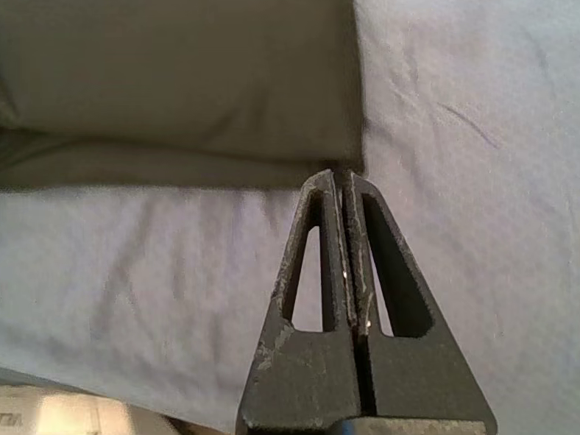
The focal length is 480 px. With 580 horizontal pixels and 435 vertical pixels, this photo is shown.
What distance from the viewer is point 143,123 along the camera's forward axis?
0.250 m

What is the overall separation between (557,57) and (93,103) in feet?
0.873

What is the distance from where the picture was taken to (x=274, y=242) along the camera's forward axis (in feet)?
0.870

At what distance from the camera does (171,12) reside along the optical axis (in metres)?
0.258

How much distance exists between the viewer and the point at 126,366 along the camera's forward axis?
25.5 centimetres

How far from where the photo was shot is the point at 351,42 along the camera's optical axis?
261 millimetres

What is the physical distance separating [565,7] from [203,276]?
27.3 centimetres

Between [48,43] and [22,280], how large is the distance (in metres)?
0.130

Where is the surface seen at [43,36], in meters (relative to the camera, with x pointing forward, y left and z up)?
(0.258, 0.135, 0.100)

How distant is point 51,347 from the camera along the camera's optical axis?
25.4 cm

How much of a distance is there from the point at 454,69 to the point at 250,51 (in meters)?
0.122

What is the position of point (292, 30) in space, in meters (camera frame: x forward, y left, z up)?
(0.255, -0.001, 0.102)

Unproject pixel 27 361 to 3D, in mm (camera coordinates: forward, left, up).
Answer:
(253, 139, -76)

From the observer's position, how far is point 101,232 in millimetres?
267

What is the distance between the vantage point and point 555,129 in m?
0.260

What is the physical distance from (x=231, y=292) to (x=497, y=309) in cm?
14.2

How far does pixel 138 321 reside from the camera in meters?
0.257

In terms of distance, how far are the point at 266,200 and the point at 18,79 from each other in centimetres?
14.9
